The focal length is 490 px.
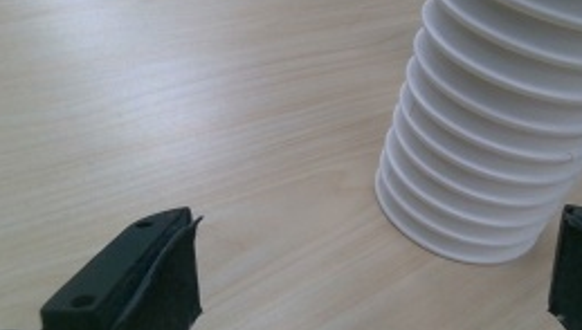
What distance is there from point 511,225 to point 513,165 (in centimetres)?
3.3

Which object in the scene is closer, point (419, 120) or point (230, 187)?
point (419, 120)

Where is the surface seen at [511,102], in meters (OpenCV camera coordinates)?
(0.079, -0.023, 0.171)

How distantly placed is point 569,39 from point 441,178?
7.1 cm

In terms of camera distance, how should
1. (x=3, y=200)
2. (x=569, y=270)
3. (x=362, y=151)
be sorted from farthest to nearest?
(x=362, y=151), (x=3, y=200), (x=569, y=270)

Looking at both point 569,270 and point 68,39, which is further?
point 68,39

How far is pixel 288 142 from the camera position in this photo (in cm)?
27.6

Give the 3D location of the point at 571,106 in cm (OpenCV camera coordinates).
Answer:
(10.0, -2.1, 16.8)

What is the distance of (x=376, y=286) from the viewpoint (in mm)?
206

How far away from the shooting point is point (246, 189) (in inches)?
9.57

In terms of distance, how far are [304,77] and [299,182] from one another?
0.106 m

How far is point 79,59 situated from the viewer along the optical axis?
0.317m

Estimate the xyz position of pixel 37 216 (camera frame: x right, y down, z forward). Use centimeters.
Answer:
(-10.9, 2.3, 21.7)

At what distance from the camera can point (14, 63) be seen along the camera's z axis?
1.004 feet

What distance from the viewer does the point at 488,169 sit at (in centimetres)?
18.9

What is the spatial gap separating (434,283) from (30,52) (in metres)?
0.275

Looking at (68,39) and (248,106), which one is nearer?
(248,106)

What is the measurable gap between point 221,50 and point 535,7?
235 mm

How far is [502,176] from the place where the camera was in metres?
0.187

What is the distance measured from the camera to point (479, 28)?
0.163 meters

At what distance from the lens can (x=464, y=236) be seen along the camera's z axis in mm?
211

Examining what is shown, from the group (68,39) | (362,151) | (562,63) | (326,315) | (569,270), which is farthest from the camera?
(68,39)

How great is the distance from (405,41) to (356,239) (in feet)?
0.733
